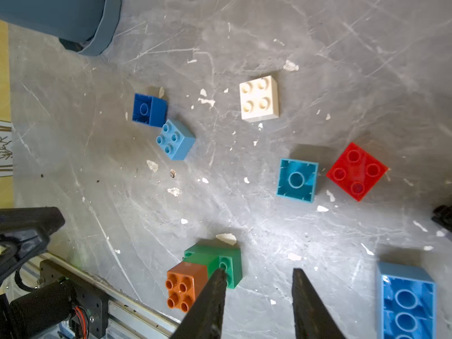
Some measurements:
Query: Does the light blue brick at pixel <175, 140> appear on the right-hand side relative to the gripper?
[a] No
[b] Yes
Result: a
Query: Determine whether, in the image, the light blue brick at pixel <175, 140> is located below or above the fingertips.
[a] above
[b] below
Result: a
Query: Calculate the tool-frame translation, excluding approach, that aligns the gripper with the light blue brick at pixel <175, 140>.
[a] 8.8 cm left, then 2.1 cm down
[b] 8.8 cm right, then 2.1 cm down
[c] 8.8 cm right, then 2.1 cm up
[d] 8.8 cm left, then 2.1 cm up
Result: d
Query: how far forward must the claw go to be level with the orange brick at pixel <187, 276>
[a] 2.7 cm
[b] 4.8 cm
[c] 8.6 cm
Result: b
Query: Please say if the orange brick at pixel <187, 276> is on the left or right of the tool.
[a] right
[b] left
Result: b
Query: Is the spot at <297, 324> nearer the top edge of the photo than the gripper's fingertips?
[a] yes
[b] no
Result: b
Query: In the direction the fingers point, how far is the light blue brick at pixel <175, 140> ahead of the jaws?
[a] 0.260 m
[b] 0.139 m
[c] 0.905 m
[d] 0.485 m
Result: b
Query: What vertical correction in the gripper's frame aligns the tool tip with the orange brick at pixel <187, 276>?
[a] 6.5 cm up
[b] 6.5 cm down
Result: b
